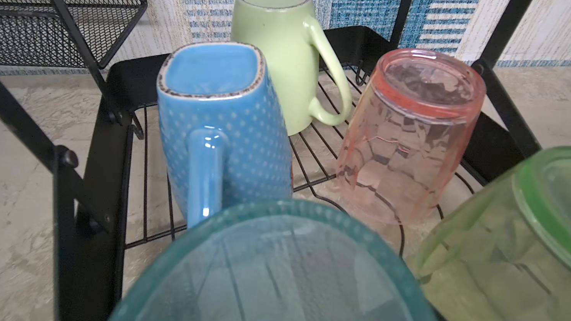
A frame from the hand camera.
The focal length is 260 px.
Operator: If the faceted pink tumbler should be pushed toward the cup, do the fingers go on its right or left side in the camera image?
Robot: Right
Operator: If this were one lens of a stereo pair, which would show the smaller disparity between left and right images: the cup or the blue mug?
Robot: The cup
Operator: If the camera's far clipping plane were pulled steadily inward, which of the cup or the blue mug would get clipped first?
Robot: The cup
Operator: Suppose a coordinate system puts the faceted pink tumbler at a lower x than the blue mug. Toward which image side, left or right, does x increase?
Robot: Left
Operator: Turn the image a quarter turn counterclockwise. Which of the blue mug or the cup would then be further left?
Robot: The cup
